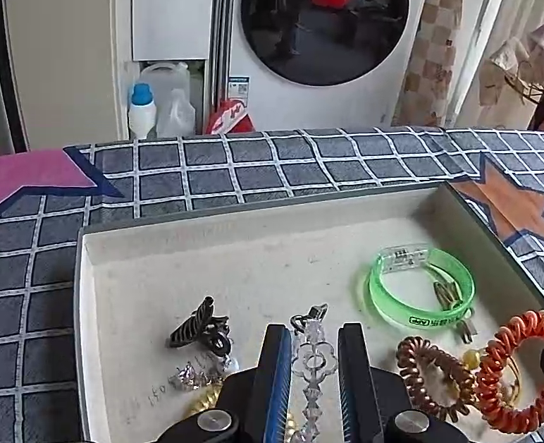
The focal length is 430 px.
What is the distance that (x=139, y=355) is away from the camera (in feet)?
0.804

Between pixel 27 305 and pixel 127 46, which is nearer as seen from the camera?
pixel 27 305

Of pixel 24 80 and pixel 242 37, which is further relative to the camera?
pixel 242 37

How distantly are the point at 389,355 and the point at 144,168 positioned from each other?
262 mm

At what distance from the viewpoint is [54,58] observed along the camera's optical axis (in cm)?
85.2

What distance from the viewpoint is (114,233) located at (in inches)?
11.07

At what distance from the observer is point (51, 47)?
83.3 cm

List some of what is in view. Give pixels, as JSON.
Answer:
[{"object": "brown spiral tie", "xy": [434, 371]}, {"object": "clear bead chain", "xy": [311, 411]}]

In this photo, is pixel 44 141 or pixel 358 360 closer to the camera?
pixel 358 360

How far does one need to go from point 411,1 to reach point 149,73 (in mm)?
825

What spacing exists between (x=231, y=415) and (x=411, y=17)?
4.484 ft

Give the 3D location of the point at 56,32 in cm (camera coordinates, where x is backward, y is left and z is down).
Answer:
(-81.2, 48.3, -41.1)

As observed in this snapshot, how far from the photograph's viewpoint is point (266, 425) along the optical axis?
7.6 centimetres

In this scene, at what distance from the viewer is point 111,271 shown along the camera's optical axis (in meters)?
0.290

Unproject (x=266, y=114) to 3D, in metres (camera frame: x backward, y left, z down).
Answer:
(-1.363, 0.020, -0.340)

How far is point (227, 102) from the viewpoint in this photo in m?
1.196

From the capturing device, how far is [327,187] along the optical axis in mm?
385

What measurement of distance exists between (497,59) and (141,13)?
985 millimetres
